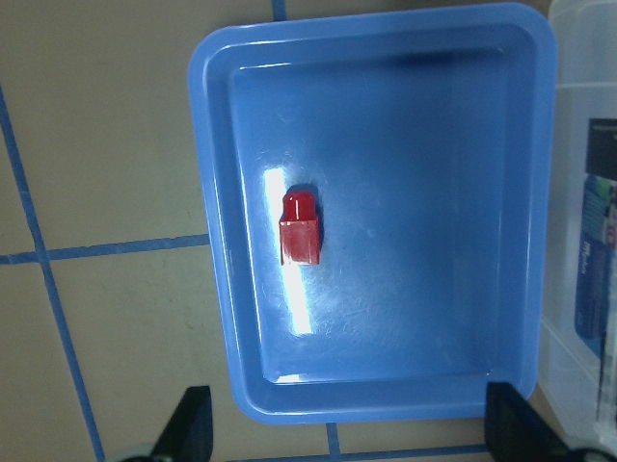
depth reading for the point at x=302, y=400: 41 centimetres
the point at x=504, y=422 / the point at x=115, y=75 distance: 37 centimetres
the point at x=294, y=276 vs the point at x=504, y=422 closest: The point at x=504, y=422
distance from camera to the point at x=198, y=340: 43 centimetres
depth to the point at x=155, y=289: 41 centimetres
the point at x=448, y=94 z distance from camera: 34 centimetres
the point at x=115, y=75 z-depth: 36 centimetres
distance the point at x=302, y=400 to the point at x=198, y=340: 11 centimetres
